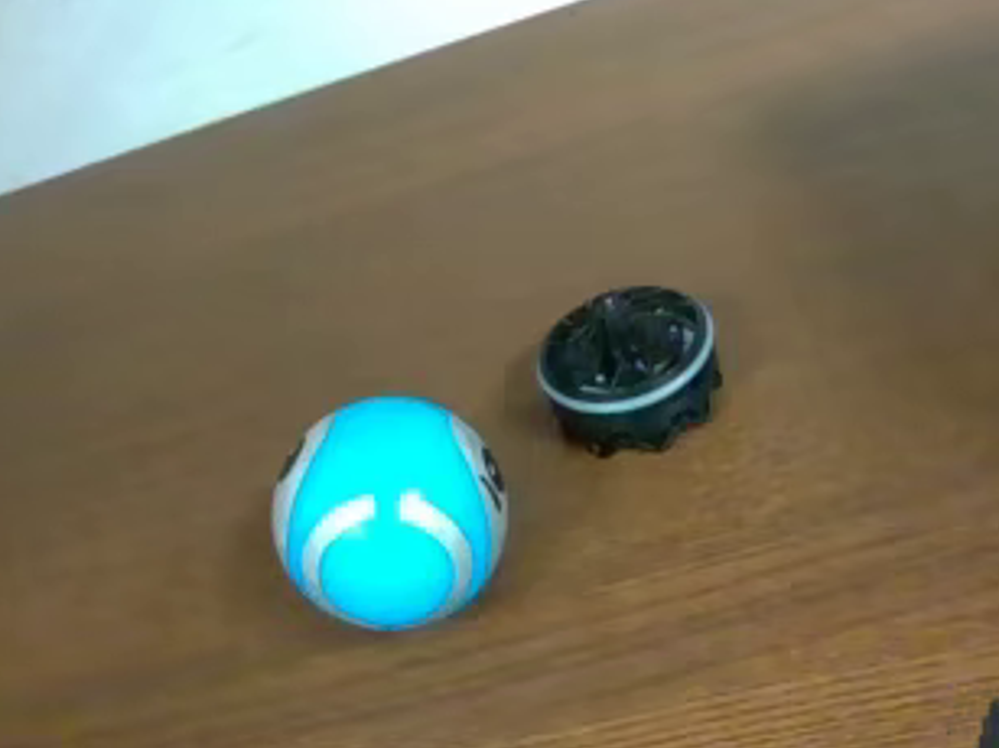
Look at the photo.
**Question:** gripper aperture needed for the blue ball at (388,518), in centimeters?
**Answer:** about 5.7 centimeters

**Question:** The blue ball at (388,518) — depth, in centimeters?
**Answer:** about 25.0 centimeters

